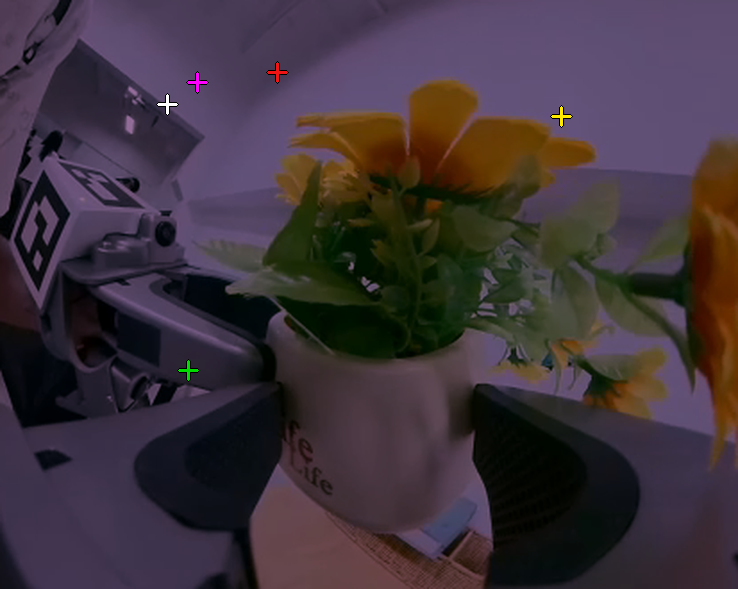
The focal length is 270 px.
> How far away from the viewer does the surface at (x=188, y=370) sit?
12.6 centimetres.
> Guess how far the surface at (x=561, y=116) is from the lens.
39.0 centimetres.
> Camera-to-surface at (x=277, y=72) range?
214.8 centimetres.
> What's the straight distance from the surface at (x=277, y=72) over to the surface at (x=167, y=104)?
114.5 centimetres.
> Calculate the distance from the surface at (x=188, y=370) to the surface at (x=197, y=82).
317.1 centimetres.
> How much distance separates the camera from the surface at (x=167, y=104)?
184.9 centimetres.
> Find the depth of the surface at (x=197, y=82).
192.6 centimetres.
